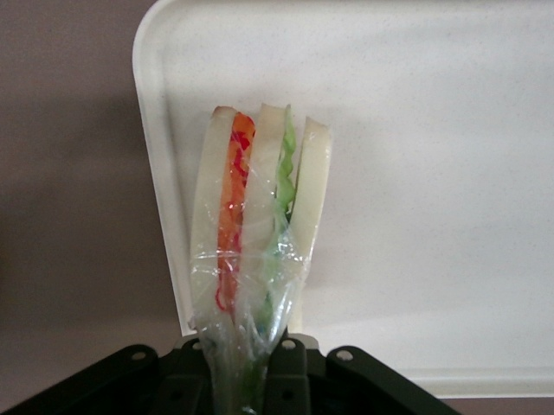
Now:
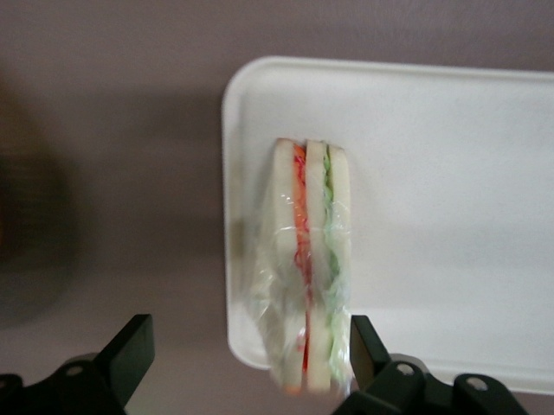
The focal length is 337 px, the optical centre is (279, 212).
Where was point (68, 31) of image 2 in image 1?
out of view
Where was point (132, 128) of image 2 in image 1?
[16, 109]
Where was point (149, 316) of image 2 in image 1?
on the gripper
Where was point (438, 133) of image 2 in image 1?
[429, 83]
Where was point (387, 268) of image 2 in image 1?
[377, 267]
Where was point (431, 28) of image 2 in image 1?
out of view
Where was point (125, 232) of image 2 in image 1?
[36, 251]
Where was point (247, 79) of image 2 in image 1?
[162, 26]
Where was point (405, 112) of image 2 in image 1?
[383, 57]
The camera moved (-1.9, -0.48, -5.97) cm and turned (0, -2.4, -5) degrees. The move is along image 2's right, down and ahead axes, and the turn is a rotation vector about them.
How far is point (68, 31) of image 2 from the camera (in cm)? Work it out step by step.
Same point in image 1: out of view, so can't triangulate
Estimated depth ≈ 21.5 cm
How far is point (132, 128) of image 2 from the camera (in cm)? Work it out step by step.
Same point in image 1: (16, 109)
Lens distortion: small
Corrected for the turn = (16, 109) rotated by (0, 2.4, 5) degrees = (48, 91)
Disparity in x = 48 - 132 = -84 px
Pixels from centre = 48 - 279 = -231 px
Depth = (focal length · move right - pixels from centre · move ahead) / disparity = (337 · (-1.9) - (-231) · (-5.97)) / (-84) = (-640.3 - 1379.07) / (-84) = -2019.37 / (-84) = 24.0 cm
